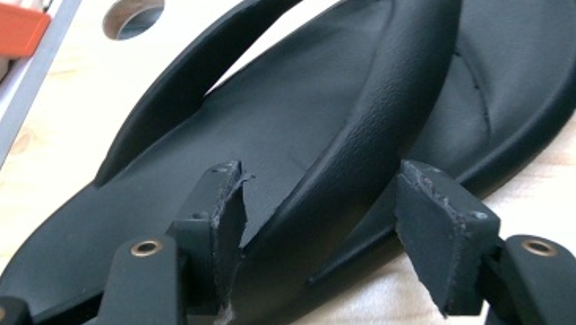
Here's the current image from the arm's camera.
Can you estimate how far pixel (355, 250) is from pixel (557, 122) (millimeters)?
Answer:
97 mm
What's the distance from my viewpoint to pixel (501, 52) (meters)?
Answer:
0.143 m
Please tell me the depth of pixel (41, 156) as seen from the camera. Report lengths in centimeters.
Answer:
20.6 cm
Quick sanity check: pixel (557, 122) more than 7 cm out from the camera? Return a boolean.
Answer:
True
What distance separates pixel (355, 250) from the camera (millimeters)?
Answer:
106 mm
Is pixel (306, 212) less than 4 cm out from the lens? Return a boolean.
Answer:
False
